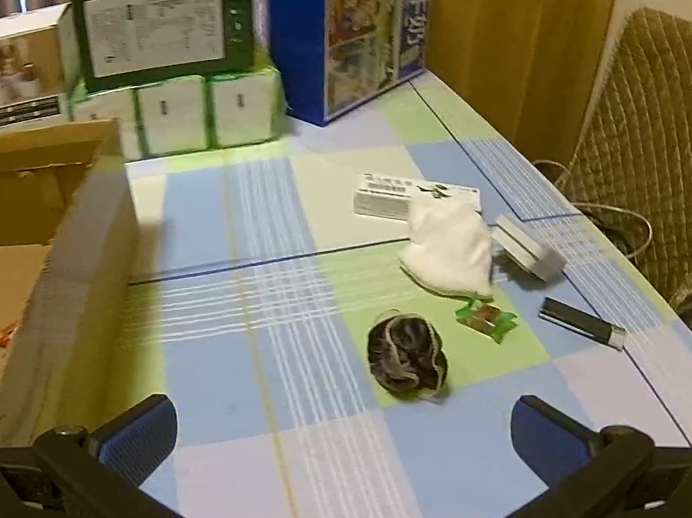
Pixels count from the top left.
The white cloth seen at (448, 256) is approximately 2.9 inches in width.
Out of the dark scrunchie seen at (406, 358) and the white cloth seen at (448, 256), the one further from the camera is the white cloth.
